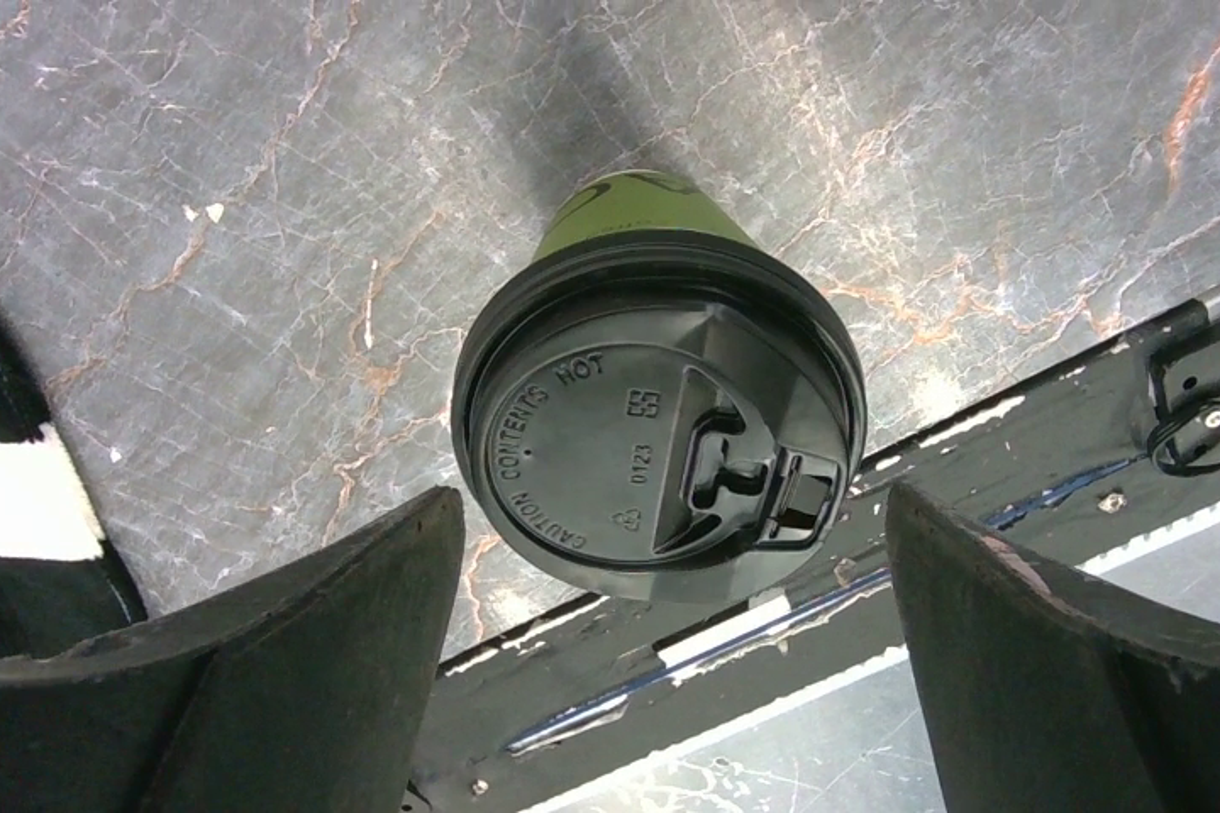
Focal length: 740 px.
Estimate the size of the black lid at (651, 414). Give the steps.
Real size ≈ 8.6 cm
Edges: (455, 403), (864, 426)
Size in pixels = √((864 - 455)² + (426 - 403)²) = 410 px
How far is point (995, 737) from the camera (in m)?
0.097
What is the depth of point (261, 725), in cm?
7.6
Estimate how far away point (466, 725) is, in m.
0.372
